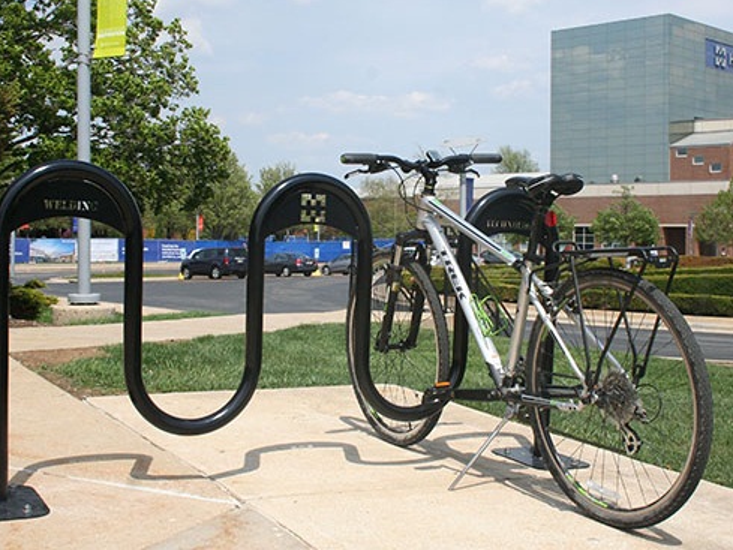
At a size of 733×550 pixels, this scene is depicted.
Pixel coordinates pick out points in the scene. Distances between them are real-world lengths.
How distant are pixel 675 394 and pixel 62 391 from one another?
4.61 m

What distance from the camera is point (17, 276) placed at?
3918 cm

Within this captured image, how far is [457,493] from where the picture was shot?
438 centimetres

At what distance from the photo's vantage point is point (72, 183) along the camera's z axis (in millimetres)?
4322

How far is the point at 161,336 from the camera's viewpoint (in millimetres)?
11910

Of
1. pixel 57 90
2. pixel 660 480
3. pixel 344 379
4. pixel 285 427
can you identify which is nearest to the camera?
pixel 660 480

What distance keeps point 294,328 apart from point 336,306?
41.0 feet

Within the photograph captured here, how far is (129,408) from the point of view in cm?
620

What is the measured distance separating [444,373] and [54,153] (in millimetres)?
19155

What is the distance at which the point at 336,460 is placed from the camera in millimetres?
4983

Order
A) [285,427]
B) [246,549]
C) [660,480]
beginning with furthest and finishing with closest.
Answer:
[285,427] → [660,480] → [246,549]

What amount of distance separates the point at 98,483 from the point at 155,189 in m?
21.4

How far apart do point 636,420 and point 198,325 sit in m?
10.5

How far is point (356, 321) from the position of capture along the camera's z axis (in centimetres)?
504

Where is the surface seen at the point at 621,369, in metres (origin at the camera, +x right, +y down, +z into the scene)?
(1.13, 0.42, 3.98)

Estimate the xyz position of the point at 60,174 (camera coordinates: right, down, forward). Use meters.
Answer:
(-1.41, -0.46, 4.20)

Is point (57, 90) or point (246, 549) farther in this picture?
point (57, 90)

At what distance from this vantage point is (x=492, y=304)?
16.3ft

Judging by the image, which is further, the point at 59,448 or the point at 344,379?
the point at 344,379

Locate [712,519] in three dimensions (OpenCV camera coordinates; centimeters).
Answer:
(157, 110, 406)

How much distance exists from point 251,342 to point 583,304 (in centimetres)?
167

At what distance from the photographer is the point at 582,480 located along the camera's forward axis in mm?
4517

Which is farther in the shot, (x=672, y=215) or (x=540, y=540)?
(x=672, y=215)
